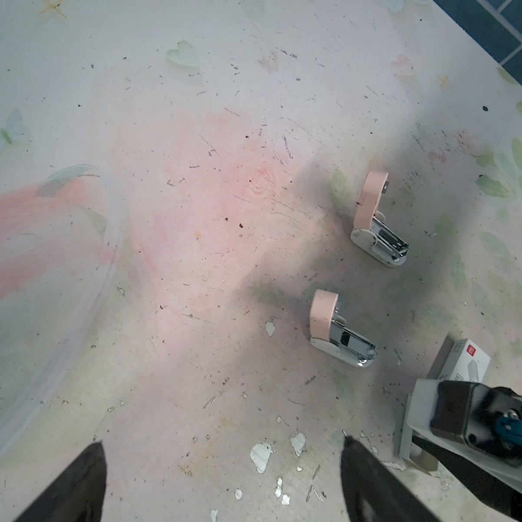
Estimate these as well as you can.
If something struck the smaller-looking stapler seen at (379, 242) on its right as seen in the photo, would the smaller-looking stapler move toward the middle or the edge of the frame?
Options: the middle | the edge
the middle
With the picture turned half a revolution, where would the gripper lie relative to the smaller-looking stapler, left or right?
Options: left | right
right
